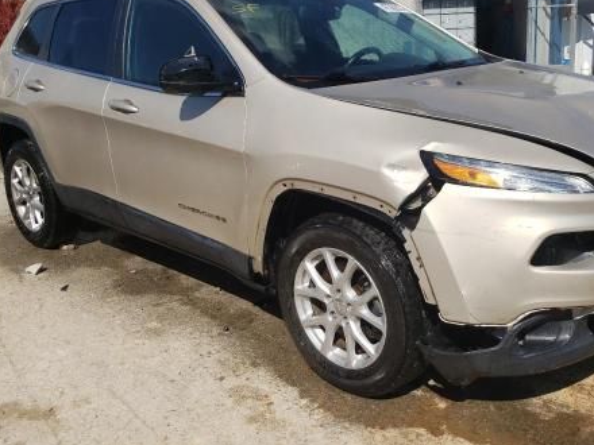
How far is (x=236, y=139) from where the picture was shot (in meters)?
3.47

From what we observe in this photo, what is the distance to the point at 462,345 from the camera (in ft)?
9.46

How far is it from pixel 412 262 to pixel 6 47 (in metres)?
3.89

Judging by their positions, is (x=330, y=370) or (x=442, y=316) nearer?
(x=442, y=316)

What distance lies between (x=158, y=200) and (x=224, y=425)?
4.52 feet

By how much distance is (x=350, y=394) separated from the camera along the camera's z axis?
11.0 ft

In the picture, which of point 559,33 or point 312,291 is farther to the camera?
point 559,33

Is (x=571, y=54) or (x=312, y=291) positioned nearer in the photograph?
(x=312, y=291)

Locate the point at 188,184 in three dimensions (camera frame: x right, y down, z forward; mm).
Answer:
(-543, -194, 3832)

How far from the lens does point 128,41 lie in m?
4.25

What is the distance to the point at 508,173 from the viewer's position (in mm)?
2658

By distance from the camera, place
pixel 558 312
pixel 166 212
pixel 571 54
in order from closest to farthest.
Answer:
pixel 558 312, pixel 166 212, pixel 571 54

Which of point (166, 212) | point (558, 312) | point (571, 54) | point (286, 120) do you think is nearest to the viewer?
point (558, 312)

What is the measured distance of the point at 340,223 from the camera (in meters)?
3.08

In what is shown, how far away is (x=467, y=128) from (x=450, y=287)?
0.60m

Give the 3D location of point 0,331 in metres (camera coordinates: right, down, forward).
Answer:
(-1.64, 0.60, 4.32)

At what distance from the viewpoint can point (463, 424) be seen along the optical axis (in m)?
3.11

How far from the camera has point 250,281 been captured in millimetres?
3696

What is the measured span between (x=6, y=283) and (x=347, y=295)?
9.23 ft

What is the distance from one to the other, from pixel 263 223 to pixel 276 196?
0.17 metres

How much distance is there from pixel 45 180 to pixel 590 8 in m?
8.46

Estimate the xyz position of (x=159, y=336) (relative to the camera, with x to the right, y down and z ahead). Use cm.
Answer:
(-73, 61, 411)

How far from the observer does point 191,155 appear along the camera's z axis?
375 centimetres
